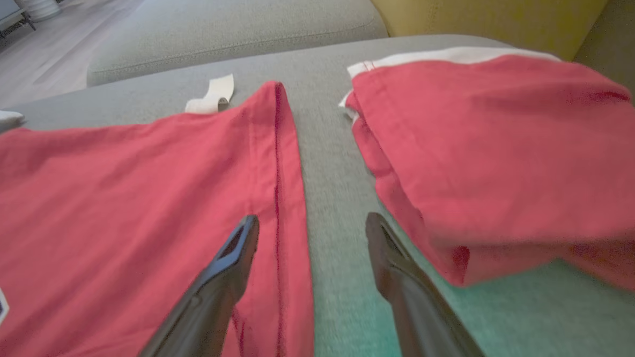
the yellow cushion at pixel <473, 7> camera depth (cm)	38.8
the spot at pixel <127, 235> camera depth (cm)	13.0
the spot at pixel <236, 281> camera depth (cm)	7.9
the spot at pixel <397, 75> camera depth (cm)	17.2
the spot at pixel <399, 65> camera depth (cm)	18.0
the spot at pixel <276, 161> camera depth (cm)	16.1
